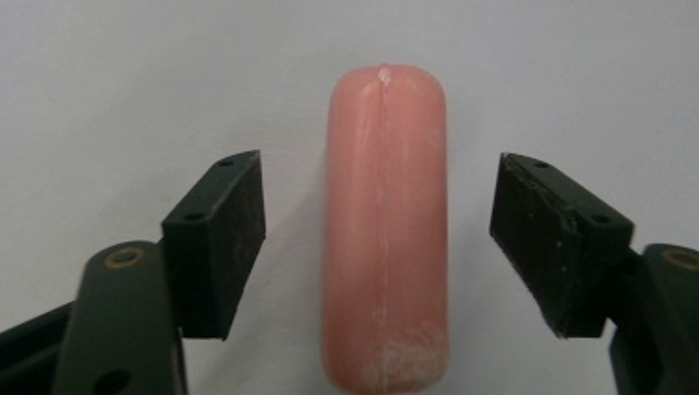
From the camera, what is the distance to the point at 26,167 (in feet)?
0.457

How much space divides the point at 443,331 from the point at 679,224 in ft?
0.406

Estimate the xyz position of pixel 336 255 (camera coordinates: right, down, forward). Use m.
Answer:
(-0.003, 0.013, 0.092)

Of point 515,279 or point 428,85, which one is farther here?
point 515,279

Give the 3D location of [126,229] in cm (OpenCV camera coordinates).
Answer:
(-7.7, 1.1, 13.8)

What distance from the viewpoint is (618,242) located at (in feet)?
0.233

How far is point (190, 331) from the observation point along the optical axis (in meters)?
0.079

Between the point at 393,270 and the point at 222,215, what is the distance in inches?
1.50

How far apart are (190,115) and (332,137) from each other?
0.241 ft

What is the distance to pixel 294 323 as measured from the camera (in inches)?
5.41

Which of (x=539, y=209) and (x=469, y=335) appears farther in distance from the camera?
(x=469, y=335)

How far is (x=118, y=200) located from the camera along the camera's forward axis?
0.459 ft

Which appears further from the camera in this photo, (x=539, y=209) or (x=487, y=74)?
(x=487, y=74)

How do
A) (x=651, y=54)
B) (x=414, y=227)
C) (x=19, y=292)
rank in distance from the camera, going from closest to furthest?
(x=414, y=227), (x=19, y=292), (x=651, y=54)

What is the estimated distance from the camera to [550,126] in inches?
6.06

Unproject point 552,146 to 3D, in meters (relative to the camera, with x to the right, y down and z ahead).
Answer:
(0.078, -0.020, 0.153)

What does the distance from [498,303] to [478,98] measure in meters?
0.077

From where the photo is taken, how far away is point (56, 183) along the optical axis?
0.139 m

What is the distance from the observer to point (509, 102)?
15.4cm

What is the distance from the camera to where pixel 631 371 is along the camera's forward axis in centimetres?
6.6

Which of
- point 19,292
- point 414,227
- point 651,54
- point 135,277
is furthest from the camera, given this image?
point 651,54

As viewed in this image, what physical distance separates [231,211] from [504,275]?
10.4 centimetres

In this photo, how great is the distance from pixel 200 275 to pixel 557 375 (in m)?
0.130
